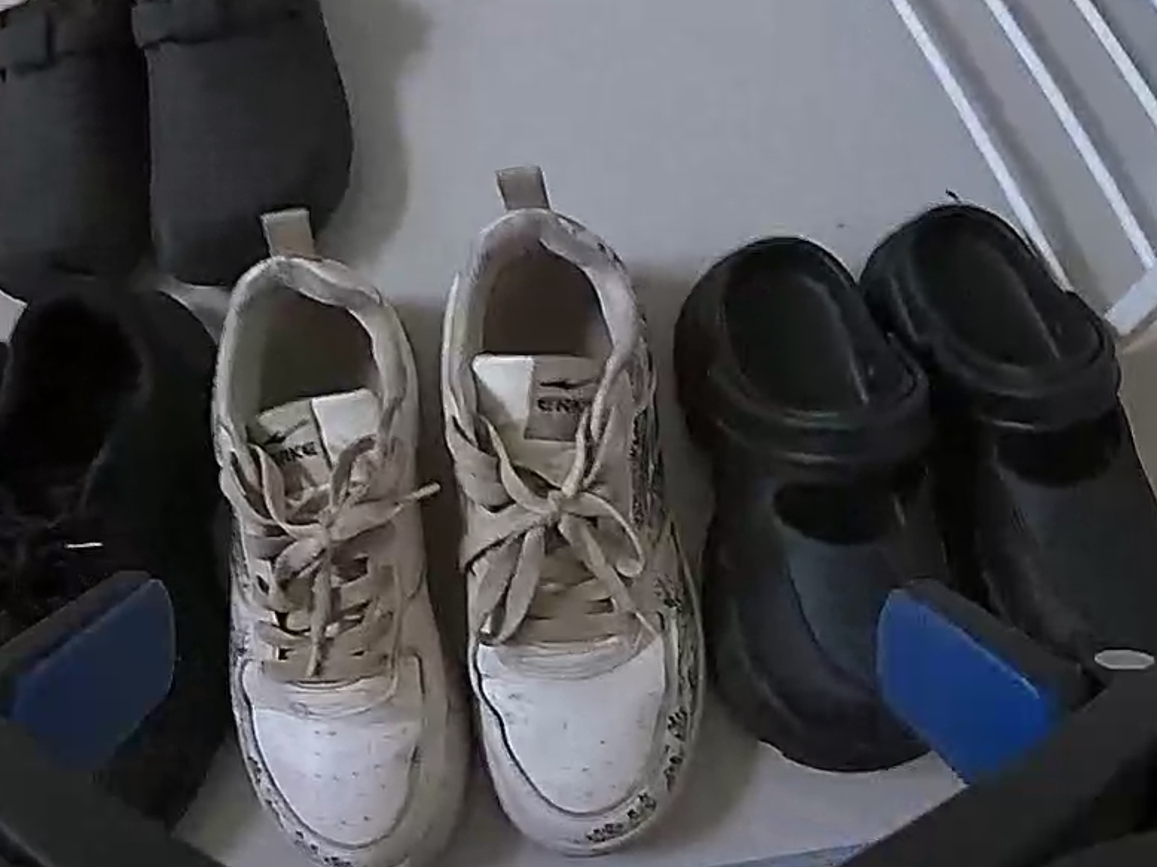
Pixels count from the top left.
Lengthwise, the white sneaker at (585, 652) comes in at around 29.9 cm.
